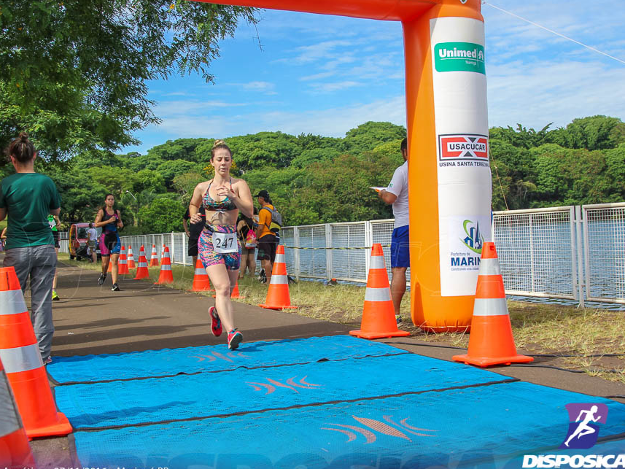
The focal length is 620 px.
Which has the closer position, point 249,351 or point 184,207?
point 249,351

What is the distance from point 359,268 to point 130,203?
55777 millimetres

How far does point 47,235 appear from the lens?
525 centimetres

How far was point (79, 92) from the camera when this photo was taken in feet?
49.0

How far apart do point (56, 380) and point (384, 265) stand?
3.51 m

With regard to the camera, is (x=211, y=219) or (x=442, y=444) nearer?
(x=442, y=444)

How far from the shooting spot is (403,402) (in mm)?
3758

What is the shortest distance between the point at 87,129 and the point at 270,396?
1671 centimetres

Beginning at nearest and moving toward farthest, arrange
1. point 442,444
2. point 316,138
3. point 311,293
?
point 442,444 → point 311,293 → point 316,138

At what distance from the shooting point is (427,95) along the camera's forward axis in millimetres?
6509

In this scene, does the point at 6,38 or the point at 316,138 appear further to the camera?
the point at 316,138

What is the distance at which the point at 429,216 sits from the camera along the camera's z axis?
21.2ft

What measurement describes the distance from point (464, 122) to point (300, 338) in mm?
2817

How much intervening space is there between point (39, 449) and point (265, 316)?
5340 mm

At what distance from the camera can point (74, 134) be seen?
1811 cm

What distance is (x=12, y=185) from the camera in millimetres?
5093

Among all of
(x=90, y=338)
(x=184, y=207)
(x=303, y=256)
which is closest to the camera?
(x=90, y=338)

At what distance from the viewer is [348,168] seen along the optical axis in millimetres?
55886

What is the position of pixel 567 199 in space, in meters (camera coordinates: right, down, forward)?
(21.48, -2.96, 52.91)

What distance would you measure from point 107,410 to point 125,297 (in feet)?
27.2

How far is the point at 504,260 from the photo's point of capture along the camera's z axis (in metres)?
9.48

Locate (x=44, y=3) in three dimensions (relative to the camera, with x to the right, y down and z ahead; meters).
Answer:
(-4.67, -4.03, 10.59)

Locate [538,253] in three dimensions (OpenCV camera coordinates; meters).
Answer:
(3.19, 0.27, 8.84)
